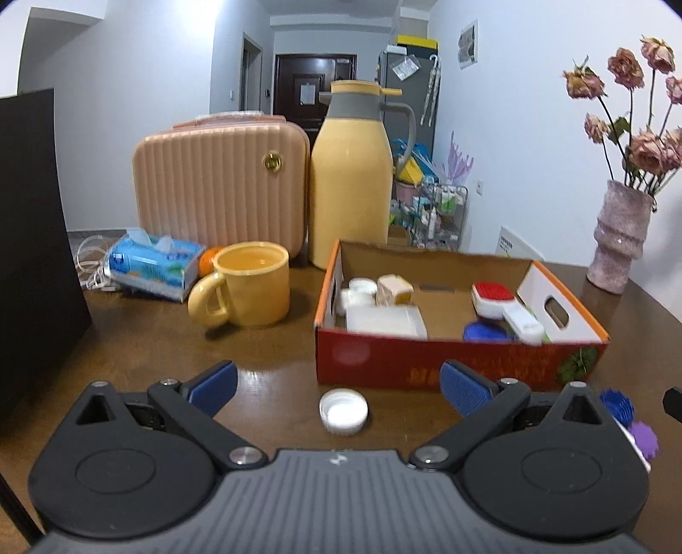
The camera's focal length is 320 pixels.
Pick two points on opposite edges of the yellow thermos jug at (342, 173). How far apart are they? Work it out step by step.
Physical size ≈ 13.4 cm
Edge pixels: (310, 164), (391, 188)
Size in pixels = √((391 − 310)² + (188 − 164)²) = 84 px
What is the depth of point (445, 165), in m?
2.37
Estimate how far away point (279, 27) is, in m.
3.37
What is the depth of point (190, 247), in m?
0.44
